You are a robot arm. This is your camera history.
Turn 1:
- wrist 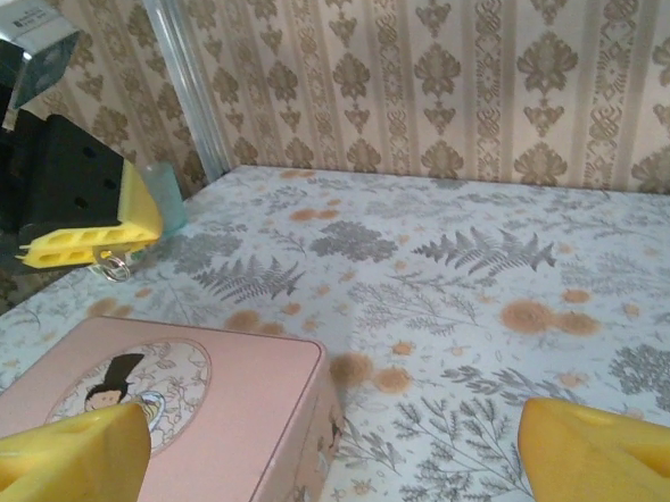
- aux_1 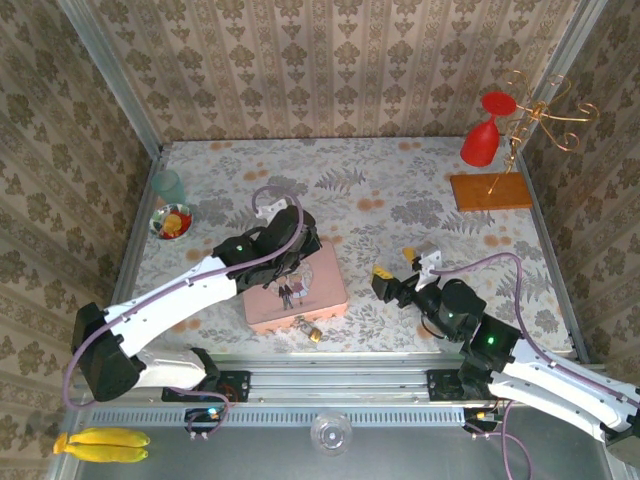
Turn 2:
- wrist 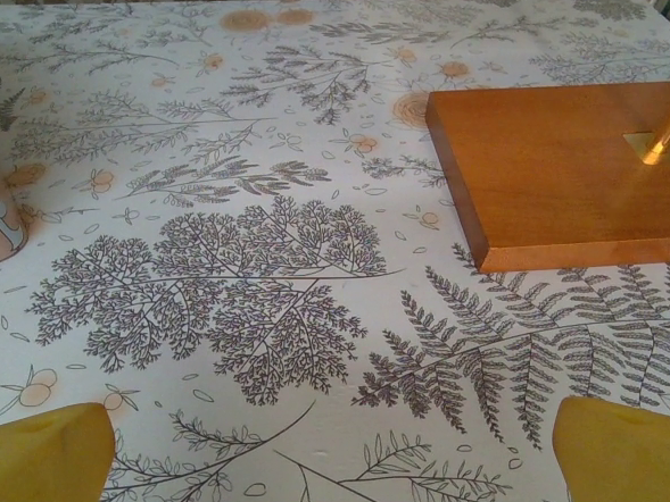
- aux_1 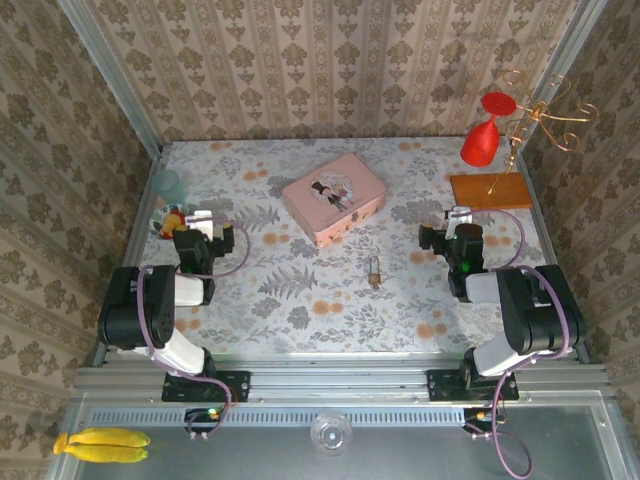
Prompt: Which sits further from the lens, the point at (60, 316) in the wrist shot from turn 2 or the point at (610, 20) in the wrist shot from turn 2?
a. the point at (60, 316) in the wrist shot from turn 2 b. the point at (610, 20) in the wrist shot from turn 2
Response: b

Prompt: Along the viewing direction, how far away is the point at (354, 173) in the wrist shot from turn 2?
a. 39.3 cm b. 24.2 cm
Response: b

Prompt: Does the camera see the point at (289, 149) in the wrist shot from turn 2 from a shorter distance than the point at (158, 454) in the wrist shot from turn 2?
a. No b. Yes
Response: a

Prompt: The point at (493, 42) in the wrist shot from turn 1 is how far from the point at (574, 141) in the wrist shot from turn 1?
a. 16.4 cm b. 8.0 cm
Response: a

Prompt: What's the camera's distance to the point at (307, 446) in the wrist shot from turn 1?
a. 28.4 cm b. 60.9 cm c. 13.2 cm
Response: a

